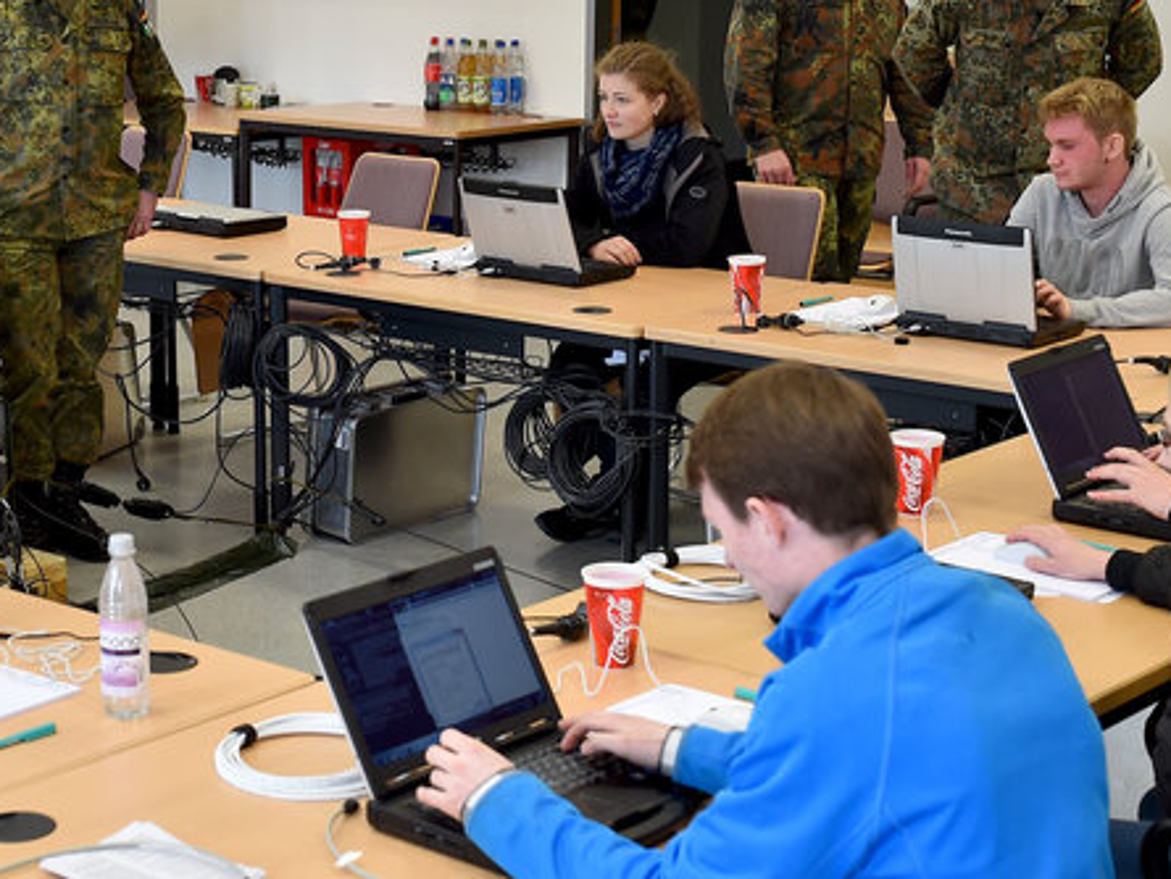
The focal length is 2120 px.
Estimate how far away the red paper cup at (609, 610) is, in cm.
270.5
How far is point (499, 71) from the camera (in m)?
9.141
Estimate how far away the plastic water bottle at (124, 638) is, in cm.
253.7
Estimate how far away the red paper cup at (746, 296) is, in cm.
476.6
